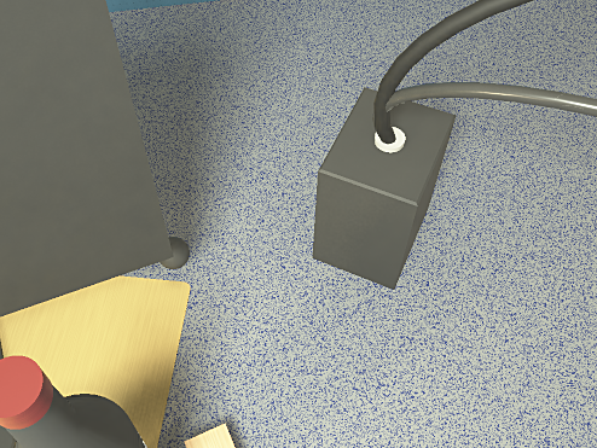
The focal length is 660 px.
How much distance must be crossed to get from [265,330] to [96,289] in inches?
7.09

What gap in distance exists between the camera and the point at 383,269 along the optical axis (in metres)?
0.655

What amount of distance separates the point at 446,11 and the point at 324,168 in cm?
46.9

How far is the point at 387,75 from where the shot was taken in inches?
19.64

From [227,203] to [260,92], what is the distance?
177mm

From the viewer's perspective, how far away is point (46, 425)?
1.052 feet

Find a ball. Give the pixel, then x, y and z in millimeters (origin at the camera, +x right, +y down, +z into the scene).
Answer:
(179, 254), at (-120, 31, 665)

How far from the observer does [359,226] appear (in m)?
0.614

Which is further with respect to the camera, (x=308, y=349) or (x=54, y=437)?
(x=308, y=349)

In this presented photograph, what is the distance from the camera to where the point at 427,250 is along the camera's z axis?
2.317 feet

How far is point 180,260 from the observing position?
26.26 inches

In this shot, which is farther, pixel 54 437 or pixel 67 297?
pixel 67 297

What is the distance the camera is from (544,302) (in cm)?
67.4

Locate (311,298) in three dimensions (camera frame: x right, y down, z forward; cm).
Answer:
(1.3, 7.6, 67.1)

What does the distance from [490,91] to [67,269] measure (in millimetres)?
345

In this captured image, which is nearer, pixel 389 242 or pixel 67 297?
pixel 389 242

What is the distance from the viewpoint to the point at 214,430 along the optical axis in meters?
0.567

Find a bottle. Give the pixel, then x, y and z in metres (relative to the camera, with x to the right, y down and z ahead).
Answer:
(68,440), at (-0.121, 0.114, 0.346)

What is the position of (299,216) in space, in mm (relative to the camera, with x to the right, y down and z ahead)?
(0, -8, 728)
